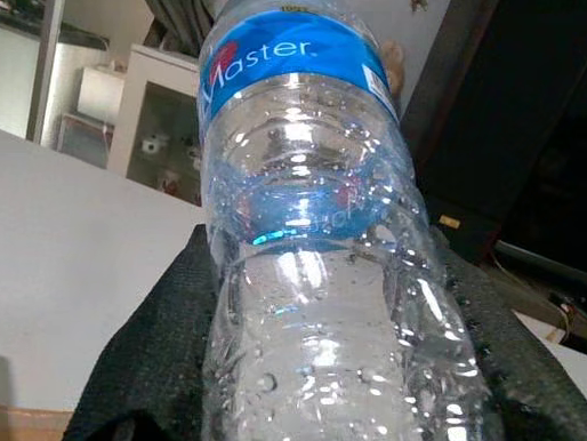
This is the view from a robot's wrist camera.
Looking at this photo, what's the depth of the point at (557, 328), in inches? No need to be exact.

42 in.

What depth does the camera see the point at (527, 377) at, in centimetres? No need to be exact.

6 cm.

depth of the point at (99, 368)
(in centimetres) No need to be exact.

6 cm.

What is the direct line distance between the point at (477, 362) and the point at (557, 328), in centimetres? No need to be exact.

119 cm.

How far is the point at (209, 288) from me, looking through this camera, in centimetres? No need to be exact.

7 cm.

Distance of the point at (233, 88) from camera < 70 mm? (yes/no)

No.

